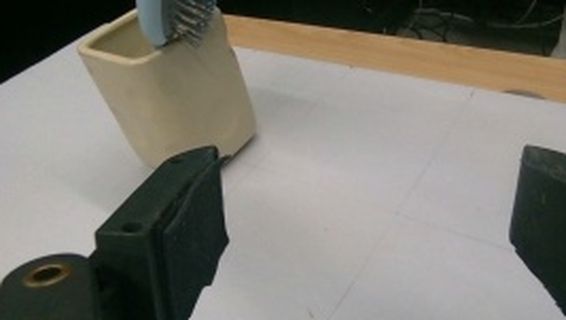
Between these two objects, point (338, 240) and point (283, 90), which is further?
point (283, 90)

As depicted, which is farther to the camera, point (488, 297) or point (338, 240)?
point (338, 240)

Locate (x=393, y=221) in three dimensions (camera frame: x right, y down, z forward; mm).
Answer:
(70, 39, 283)

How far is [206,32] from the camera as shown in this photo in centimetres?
30.1

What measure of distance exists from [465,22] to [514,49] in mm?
291

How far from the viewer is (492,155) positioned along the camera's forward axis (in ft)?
0.997

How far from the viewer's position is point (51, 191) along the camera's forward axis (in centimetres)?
39.0

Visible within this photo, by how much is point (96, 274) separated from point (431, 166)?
0.272m

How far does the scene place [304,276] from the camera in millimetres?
269

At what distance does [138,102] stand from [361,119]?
0.553 ft

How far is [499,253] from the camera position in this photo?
24.7 centimetres

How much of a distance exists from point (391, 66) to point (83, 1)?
36.17 inches

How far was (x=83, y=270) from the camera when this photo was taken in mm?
71

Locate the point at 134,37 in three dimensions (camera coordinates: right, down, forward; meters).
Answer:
(-0.109, -0.092, 0.357)

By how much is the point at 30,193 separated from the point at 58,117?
0.114m

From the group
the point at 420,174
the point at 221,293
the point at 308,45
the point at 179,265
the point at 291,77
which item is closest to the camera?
the point at 179,265

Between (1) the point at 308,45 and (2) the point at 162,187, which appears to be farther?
(1) the point at 308,45

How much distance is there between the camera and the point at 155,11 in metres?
0.264

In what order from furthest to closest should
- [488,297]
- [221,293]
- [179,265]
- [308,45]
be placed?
[308,45]
[221,293]
[488,297]
[179,265]

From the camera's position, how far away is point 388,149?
33.4 cm

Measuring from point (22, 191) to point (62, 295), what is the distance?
0.380 m

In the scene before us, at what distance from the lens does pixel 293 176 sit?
33.6cm

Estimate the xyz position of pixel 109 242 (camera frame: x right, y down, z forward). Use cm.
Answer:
(-2.6, 1.3, 7.3)
